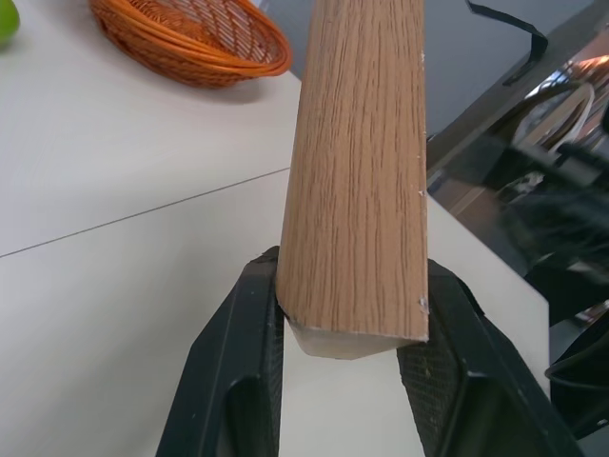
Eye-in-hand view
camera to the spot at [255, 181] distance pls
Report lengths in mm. 410 millimeters.
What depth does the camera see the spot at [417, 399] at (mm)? 78 millimeters.
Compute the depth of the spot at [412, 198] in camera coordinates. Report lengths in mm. 74 millimeters.
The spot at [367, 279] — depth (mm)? 67 millimeters.
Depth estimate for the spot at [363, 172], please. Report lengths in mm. 77 millimeters.
